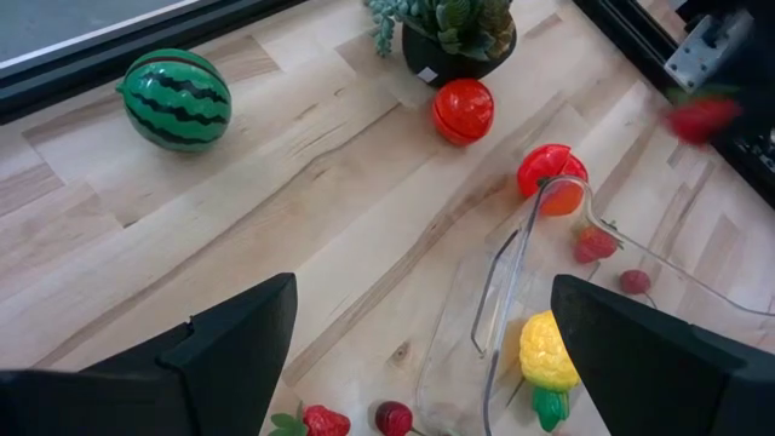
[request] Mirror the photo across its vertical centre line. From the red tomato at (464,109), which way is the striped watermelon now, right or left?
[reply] right
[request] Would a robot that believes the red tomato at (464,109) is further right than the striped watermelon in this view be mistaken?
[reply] no
